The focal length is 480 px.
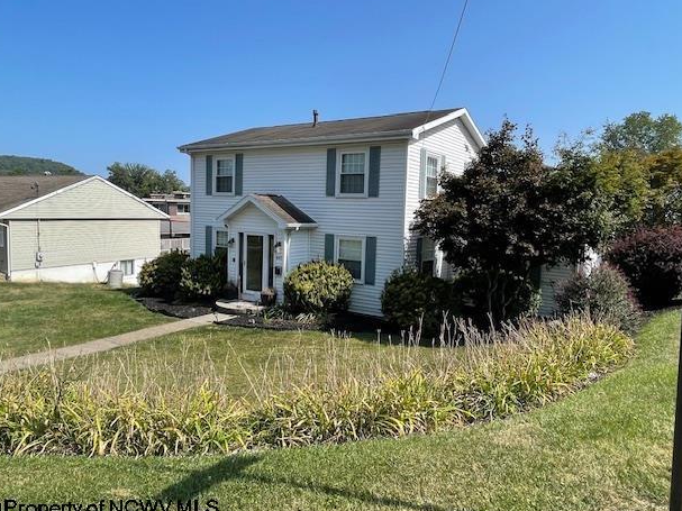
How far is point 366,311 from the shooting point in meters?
13.8

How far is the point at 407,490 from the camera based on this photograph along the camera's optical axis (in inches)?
137

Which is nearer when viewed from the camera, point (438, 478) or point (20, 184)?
point (438, 478)

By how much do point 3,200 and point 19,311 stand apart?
14.2 metres

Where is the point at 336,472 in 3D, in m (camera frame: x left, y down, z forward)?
(0.03, 1.69, 3.76)

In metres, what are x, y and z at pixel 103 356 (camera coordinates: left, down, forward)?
(4.56, 1.94, 9.32)

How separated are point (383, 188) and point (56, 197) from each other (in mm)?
19975

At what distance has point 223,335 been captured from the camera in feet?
37.4

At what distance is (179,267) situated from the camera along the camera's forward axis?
15978 mm

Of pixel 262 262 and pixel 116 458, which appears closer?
pixel 116 458

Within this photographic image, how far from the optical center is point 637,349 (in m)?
8.04

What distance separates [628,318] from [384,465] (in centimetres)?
784

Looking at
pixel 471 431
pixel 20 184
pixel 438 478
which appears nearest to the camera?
pixel 438 478

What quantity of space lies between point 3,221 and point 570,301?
24422mm

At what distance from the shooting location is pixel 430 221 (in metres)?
11.5

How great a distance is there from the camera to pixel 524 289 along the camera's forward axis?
12555 mm

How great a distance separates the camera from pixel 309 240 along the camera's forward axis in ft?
48.1

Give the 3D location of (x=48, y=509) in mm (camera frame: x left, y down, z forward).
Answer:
(1953, 1697, 3253)

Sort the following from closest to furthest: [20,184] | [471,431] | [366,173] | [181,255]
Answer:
1. [471,431]
2. [366,173]
3. [181,255]
4. [20,184]

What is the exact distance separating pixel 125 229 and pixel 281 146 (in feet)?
59.4

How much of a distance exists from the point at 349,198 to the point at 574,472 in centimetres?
1080

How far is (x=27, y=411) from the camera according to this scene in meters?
4.69
